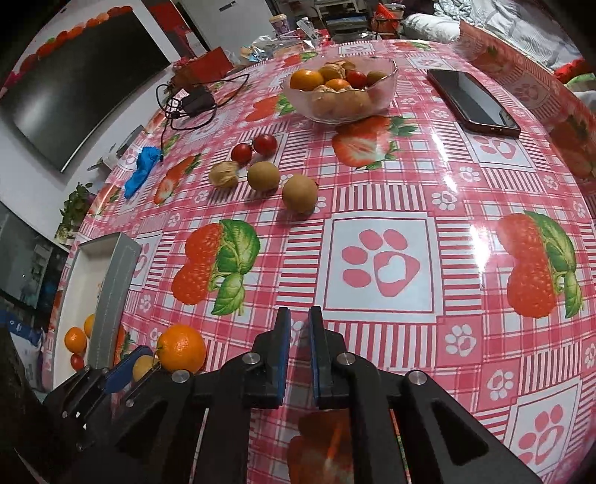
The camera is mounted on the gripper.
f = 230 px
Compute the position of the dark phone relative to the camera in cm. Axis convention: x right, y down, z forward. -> (17.9, -15.2, 15.1)
